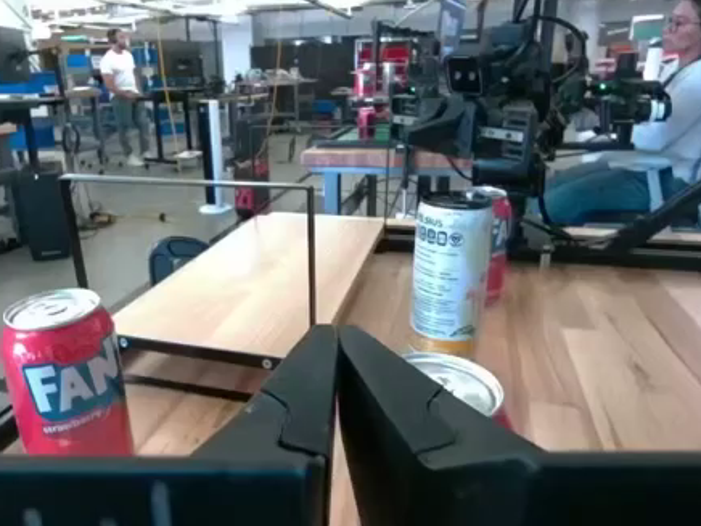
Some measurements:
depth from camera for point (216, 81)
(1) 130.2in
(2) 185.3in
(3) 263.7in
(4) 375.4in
(2)
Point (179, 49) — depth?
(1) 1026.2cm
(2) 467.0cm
(2)
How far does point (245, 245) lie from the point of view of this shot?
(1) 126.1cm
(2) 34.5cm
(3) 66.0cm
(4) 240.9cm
(3)
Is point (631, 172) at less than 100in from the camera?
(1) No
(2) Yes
(2)
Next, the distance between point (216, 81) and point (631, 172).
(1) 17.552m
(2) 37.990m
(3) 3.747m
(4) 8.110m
(3)
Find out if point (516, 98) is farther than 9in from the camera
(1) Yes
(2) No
(1)
